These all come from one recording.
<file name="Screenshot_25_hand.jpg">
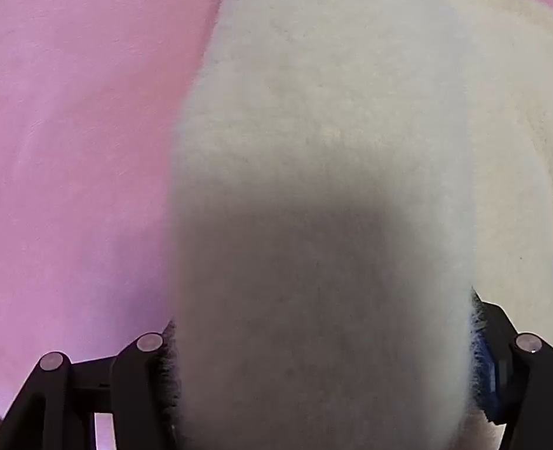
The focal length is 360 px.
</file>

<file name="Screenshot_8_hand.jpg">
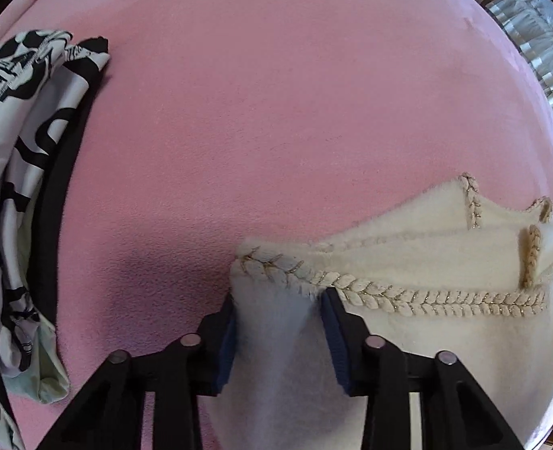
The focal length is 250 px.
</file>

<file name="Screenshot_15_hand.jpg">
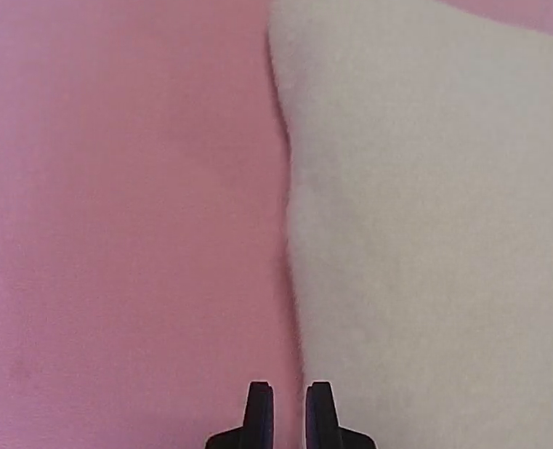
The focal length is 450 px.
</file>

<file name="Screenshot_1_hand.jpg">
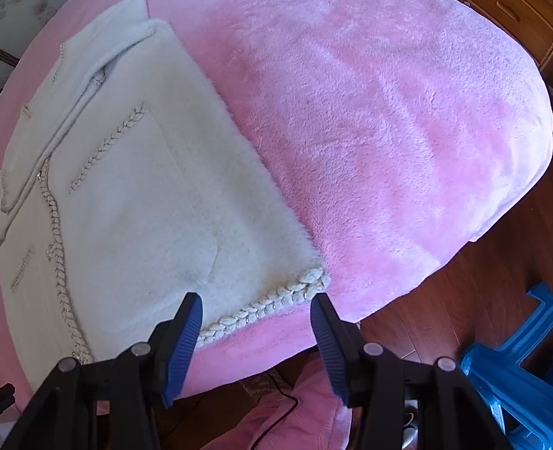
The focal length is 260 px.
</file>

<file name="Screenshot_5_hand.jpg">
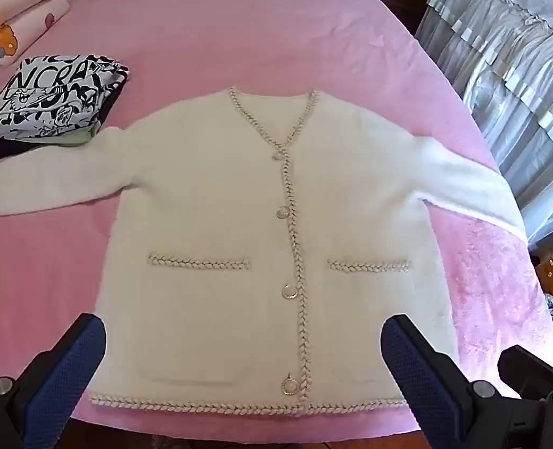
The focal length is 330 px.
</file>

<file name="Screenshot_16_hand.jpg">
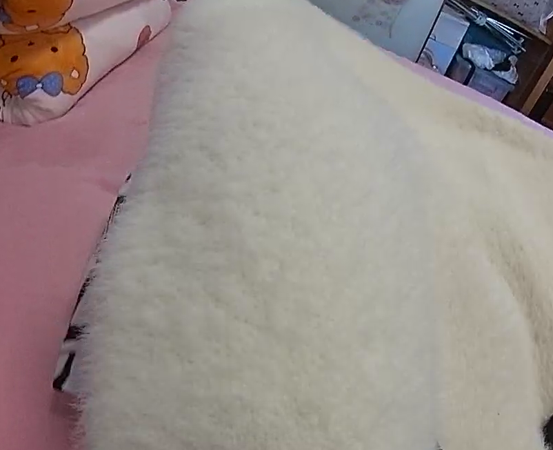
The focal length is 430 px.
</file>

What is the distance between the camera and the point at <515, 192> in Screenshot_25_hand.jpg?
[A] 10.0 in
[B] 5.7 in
B
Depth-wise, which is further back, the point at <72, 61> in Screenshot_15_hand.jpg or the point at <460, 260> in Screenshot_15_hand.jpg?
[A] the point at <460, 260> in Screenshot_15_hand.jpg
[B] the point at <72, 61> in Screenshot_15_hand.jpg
B
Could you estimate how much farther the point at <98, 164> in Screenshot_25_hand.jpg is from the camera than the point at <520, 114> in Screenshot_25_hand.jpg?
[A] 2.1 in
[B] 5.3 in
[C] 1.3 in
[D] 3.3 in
A
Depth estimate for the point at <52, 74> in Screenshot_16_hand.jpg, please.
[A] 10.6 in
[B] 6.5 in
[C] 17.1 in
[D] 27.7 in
D
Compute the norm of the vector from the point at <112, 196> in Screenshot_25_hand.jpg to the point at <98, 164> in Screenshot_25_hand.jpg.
0.9 in.
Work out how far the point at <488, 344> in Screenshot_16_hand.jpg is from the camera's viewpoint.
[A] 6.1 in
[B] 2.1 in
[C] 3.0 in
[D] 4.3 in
A
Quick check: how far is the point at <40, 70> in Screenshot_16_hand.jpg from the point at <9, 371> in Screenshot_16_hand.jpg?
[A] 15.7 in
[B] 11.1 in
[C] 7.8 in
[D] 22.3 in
D
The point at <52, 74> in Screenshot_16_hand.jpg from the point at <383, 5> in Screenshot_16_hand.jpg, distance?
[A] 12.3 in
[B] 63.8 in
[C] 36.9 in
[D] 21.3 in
B
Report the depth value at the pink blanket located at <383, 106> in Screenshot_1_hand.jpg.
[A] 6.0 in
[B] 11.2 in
A
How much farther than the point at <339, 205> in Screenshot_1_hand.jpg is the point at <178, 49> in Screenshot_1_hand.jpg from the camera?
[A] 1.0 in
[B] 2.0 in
B
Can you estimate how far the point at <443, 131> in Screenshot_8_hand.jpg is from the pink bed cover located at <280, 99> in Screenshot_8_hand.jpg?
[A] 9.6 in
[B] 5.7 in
B
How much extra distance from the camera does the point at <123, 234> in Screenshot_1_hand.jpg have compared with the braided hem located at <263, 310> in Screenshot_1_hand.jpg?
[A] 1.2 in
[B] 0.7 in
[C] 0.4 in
A
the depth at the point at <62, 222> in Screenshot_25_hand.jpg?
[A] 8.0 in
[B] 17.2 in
A
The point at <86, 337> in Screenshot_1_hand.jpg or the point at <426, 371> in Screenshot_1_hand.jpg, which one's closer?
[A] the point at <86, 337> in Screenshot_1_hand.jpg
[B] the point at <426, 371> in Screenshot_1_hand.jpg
B
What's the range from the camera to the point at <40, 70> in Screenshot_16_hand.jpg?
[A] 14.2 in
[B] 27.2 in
B
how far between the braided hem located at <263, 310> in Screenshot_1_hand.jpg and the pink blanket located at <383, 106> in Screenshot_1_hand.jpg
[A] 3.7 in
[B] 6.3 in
B
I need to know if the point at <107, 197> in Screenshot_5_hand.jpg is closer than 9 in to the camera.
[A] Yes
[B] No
B
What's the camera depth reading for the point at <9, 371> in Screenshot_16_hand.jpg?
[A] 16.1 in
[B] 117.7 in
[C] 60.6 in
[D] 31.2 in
A
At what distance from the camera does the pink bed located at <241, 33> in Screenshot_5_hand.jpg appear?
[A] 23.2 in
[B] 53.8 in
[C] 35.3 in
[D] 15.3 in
C
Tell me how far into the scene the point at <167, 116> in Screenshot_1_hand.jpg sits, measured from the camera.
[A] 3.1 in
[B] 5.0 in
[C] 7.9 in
C
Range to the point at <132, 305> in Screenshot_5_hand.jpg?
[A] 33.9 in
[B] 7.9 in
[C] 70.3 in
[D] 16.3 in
D
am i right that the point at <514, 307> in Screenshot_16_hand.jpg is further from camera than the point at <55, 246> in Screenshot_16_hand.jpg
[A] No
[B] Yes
A
